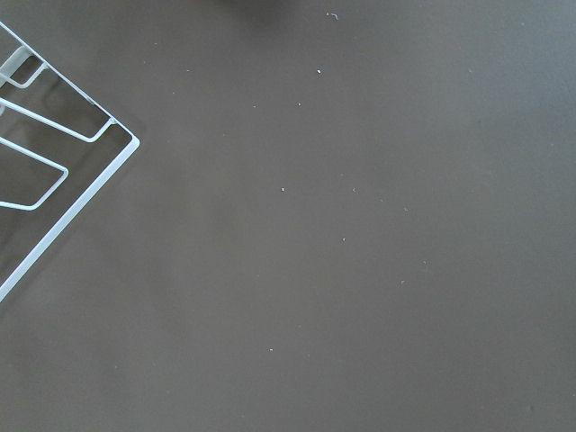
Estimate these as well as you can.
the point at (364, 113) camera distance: 366 millimeters
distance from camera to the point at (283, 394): 336 millimeters
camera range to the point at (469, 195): 358 millimeters
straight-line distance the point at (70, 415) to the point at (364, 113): 346 millimeters
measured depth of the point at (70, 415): 331 millimeters
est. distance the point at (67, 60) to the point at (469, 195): 368 millimeters
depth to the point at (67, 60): 366 millimeters
